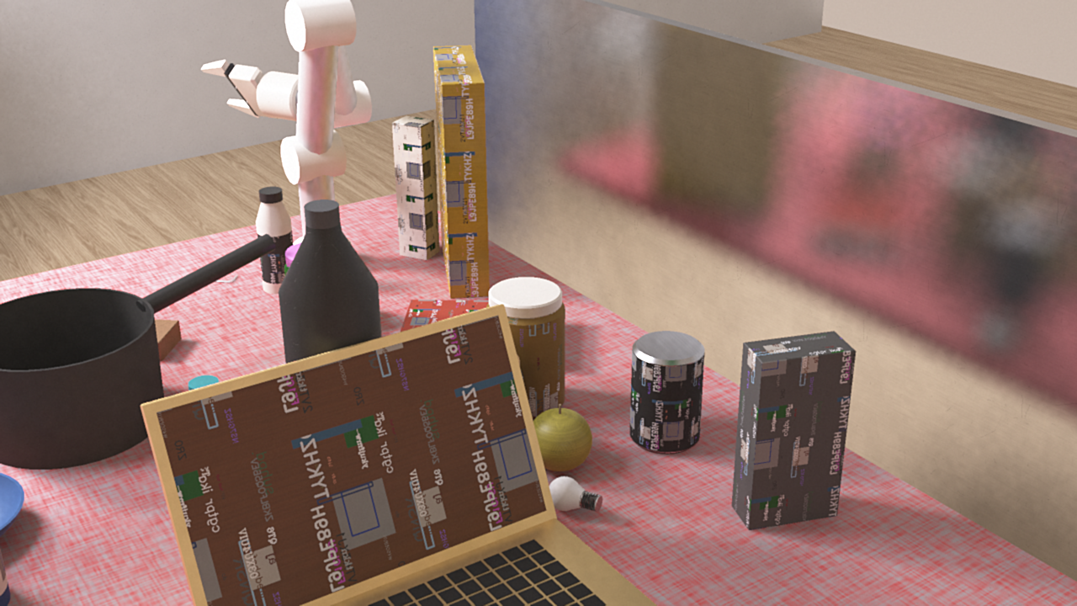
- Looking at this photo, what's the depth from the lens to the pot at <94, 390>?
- about 124.4 cm
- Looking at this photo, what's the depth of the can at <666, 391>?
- about 124.6 cm
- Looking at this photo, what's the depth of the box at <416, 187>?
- about 170.8 cm
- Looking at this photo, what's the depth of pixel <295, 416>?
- about 104.1 cm
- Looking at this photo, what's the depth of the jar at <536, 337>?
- about 130.0 cm
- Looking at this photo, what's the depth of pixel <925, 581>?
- about 109.0 cm
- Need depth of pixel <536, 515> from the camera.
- about 115.0 cm
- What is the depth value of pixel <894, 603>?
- about 106.3 cm
